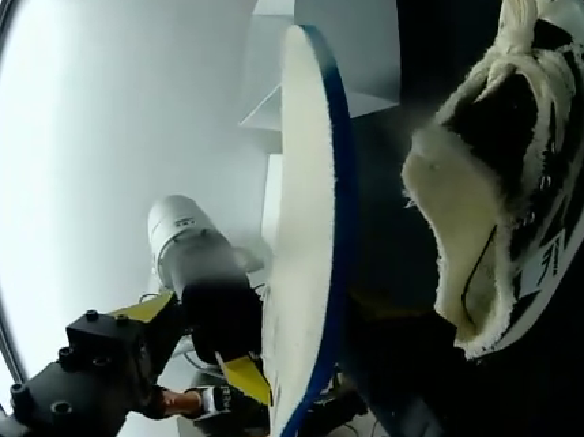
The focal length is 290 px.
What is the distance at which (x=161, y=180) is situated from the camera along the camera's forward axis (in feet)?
4.52

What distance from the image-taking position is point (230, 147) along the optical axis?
143.8cm

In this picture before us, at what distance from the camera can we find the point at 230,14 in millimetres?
1215

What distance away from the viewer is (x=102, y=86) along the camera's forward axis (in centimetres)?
115.3

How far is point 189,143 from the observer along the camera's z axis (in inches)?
53.84

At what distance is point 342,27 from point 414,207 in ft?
0.70

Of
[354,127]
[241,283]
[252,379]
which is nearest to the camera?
[252,379]

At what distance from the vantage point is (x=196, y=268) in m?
0.26

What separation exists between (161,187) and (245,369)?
140.1 centimetres

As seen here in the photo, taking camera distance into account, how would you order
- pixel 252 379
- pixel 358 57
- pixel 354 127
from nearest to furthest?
pixel 252 379 < pixel 358 57 < pixel 354 127

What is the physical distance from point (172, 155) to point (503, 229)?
4.865ft

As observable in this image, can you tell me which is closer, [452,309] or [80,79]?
[452,309]

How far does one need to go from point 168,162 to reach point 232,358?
1.37 m

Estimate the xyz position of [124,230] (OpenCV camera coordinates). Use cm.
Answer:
(-90.8, 8.1, 138.4)

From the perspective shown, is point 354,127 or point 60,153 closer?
point 354,127

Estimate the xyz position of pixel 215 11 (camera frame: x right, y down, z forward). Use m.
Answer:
(-0.380, -1.085, 1.188)

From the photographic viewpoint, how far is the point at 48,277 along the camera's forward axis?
4.118 ft

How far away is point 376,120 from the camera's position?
35.4 centimetres

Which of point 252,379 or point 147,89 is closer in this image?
point 252,379

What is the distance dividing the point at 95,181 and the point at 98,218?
204 millimetres

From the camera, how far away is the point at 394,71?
0.973 ft

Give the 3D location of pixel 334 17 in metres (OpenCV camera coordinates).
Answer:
(0.053, -0.223, 0.262)

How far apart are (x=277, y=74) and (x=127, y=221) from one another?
4.020 ft
